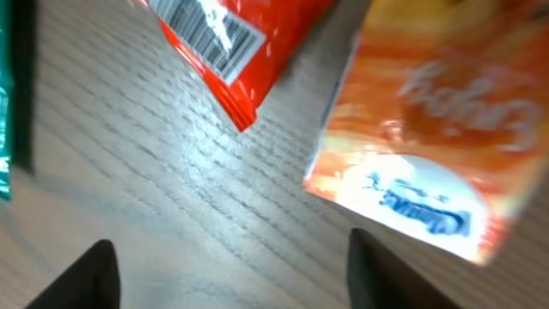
Q: Which side edge, right or left, could the orange box at (496, 40) reach with the shorter sideways trip?
A: right
Q: Splitting the image down the middle, would the left piece hold more or less of the orange box at (496, 40) than the right piece?
A: less
